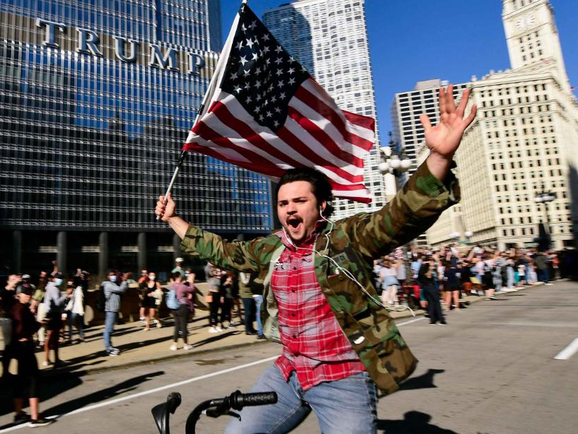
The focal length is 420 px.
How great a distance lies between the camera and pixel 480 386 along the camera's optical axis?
237 inches

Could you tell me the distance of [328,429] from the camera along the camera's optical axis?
1.98 m

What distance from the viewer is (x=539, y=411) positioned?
492 centimetres

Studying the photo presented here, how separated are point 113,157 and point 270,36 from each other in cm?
7856

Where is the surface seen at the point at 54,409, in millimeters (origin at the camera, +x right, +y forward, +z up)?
(-3424, 5826, -2813)

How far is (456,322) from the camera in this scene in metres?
13.0

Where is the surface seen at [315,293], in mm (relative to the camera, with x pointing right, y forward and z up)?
(137, 2219, -402)

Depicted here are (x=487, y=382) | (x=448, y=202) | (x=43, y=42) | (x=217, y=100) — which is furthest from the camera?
(x=43, y=42)

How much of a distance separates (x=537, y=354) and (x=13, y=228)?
74194 mm

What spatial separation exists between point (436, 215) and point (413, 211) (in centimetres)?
9

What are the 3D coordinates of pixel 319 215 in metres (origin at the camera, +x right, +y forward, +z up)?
(0.17, 2.40, 0.01)

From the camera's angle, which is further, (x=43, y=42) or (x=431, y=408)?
(x=43, y=42)

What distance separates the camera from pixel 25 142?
6699 cm

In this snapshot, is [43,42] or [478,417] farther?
[43,42]

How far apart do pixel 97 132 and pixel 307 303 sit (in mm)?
81895

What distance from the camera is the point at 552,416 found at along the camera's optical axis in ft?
15.6

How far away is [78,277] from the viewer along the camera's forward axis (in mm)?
12581

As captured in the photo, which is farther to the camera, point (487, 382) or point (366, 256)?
point (487, 382)

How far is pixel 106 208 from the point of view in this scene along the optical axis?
241ft

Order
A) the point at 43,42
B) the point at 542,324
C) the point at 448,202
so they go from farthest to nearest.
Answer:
the point at 43,42 → the point at 542,324 → the point at 448,202

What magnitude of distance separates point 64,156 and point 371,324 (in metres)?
80.4

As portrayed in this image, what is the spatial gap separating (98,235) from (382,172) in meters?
68.2

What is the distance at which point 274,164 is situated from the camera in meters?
4.78
